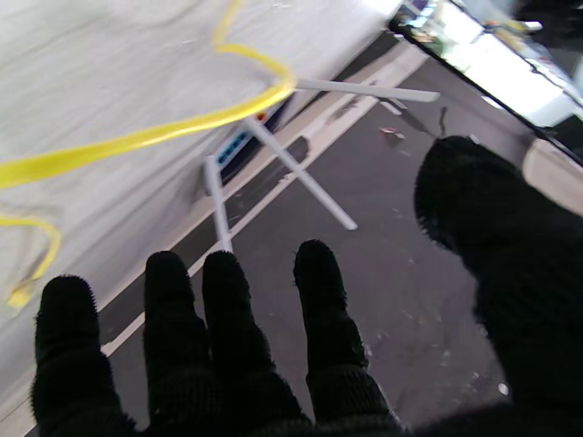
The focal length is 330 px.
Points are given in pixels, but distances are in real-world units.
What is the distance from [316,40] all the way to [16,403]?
69.2cm

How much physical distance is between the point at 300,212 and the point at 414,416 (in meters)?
0.423

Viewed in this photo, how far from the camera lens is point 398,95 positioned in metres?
0.371

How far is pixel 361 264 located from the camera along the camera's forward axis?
679 mm

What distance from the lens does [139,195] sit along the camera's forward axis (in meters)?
0.346

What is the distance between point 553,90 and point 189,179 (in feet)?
5.612

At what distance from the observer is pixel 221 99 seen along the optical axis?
0.354 meters

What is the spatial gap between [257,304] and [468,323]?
0.443m

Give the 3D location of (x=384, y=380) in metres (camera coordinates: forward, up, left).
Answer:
(0.598, -0.291, -0.165)

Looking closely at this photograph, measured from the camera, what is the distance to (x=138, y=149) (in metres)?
0.280

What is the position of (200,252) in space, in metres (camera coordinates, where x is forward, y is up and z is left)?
(0.596, -0.062, 0.166)

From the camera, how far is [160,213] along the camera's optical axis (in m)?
0.437

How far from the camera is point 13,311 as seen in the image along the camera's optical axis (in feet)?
0.945

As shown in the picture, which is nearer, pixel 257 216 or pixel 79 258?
pixel 79 258

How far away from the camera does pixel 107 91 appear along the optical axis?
202mm

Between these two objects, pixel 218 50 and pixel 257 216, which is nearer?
pixel 218 50

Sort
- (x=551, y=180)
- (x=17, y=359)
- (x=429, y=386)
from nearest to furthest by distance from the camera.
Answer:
(x=17, y=359) < (x=429, y=386) < (x=551, y=180)

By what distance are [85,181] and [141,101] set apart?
0.075m

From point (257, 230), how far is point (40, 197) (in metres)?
0.443

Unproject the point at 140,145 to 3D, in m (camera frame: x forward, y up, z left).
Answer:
(0.278, 0.062, 0.130)

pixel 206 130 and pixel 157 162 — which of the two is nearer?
pixel 157 162

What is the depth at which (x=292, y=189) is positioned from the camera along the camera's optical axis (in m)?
0.704

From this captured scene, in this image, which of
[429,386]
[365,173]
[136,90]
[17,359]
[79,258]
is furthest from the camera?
[365,173]
